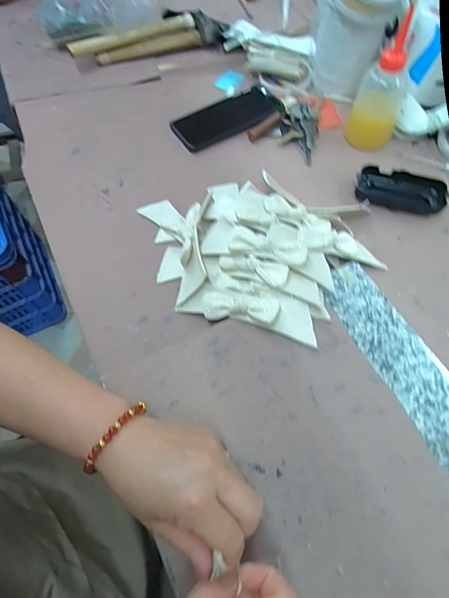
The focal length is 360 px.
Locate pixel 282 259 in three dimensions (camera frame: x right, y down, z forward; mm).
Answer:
(61, -41, 375)

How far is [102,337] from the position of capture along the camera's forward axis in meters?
0.39

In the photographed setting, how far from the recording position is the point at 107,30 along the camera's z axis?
1.954 feet

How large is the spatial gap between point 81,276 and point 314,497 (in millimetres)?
336

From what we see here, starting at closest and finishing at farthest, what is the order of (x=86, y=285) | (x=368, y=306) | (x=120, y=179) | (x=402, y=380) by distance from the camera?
1. (x=402, y=380)
2. (x=368, y=306)
3. (x=86, y=285)
4. (x=120, y=179)

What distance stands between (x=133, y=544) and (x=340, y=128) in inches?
23.58

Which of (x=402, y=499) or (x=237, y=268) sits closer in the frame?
(x=402, y=499)

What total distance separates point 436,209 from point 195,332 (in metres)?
0.34

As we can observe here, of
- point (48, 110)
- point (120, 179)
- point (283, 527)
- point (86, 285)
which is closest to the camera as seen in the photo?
point (283, 527)

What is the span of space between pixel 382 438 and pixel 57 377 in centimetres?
27.7

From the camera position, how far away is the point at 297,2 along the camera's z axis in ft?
2.30

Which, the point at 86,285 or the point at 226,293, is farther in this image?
the point at 86,285

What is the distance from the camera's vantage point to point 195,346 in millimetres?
357

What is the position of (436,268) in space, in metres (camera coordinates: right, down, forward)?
(0.255, -0.036, 0.429)

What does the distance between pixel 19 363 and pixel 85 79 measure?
52.5 centimetres

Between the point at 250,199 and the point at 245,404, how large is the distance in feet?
0.76

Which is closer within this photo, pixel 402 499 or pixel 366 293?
pixel 402 499

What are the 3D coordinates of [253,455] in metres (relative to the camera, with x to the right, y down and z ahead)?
(0.025, 0.136, 0.307)

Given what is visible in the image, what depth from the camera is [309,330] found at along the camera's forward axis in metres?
0.35

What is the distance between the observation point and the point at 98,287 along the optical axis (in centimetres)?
42.0

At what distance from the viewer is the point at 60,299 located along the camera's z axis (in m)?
1.15

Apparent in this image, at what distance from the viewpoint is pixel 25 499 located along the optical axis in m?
0.34

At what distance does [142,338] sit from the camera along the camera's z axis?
1.276 ft
